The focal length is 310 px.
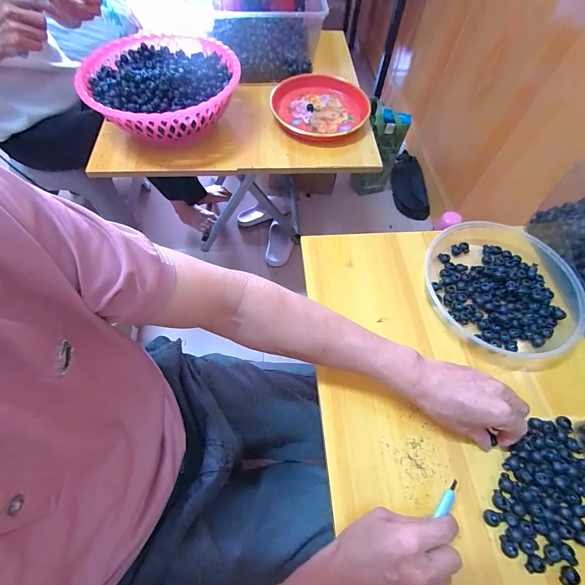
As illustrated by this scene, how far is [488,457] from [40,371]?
0.474 metres

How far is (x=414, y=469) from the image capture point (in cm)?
37.7

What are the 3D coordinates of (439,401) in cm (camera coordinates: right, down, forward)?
(16.2, 12.0, 34.2)

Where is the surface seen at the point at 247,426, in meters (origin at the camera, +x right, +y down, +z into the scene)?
(-0.070, 0.206, 0.478)

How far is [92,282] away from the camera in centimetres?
22.3

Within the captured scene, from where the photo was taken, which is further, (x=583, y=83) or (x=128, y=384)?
(x=583, y=83)

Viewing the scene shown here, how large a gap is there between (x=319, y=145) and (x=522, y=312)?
0.492 meters

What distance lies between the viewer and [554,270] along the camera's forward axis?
0.499 meters

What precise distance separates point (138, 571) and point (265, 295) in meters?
0.336

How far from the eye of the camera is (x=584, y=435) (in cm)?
39.1

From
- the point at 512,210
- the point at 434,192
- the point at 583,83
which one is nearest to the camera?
the point at 583,83

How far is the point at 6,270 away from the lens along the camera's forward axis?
18.1 cm

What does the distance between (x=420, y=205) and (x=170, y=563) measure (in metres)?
1.304

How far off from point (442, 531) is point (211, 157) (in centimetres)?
67.7

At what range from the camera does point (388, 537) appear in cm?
29.7

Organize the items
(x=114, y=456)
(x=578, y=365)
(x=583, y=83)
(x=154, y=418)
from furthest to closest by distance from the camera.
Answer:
(x=583, y=83), (x=578, y=365), (x=154, y=418), (x=114, y=456)

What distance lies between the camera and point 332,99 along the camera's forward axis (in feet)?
2.394

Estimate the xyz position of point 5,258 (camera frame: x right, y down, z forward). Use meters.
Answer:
(-0.168, -0.020, 0.178)

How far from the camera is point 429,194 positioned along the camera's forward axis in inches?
49.88

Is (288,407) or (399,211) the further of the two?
(399,211)

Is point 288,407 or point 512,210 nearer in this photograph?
point 288,407

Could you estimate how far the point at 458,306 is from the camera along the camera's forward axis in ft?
1.553

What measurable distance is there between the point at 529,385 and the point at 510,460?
0.396 feet
